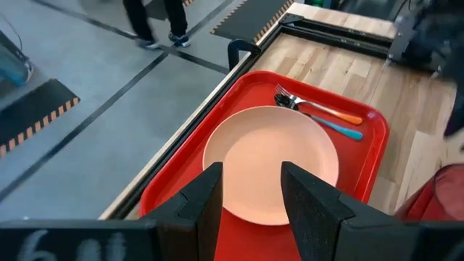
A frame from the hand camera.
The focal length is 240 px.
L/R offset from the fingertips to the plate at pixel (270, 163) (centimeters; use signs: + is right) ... 6
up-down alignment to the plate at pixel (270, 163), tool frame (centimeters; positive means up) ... -16
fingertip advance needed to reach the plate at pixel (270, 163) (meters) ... 0.33
